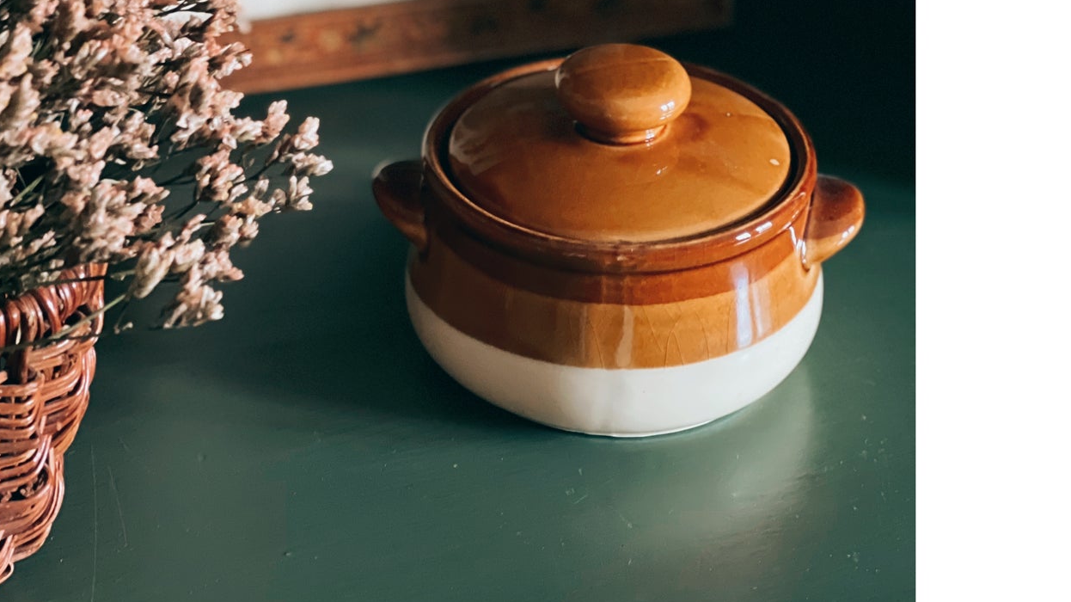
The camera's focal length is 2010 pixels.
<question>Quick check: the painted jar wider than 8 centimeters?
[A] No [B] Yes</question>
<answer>[B]</answer>
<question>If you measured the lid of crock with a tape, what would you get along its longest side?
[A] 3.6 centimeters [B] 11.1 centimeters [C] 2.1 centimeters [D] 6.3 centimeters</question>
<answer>[B]</answer>
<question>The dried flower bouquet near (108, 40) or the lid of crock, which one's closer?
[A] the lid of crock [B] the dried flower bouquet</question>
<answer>[B]</answer>
